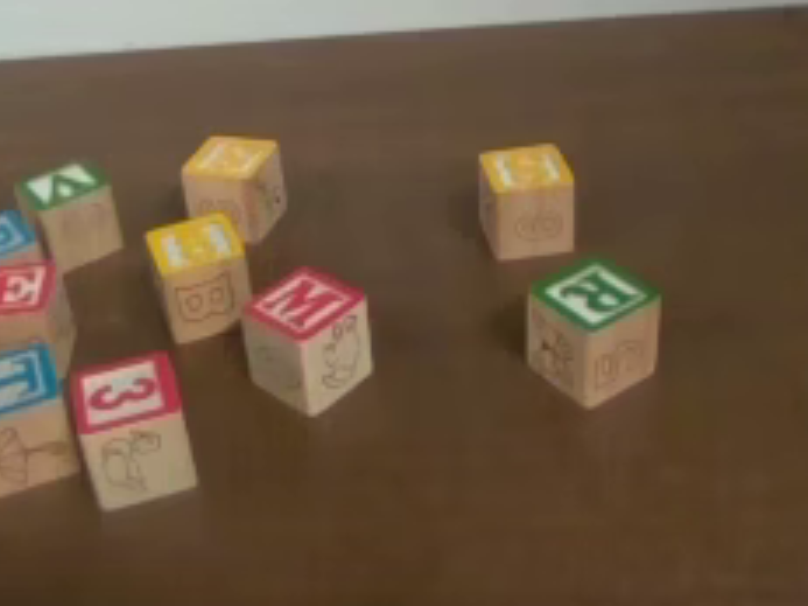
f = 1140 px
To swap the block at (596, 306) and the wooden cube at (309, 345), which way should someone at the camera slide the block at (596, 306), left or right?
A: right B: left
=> B: left
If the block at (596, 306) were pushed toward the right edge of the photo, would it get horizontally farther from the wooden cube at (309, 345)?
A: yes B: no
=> A: yes
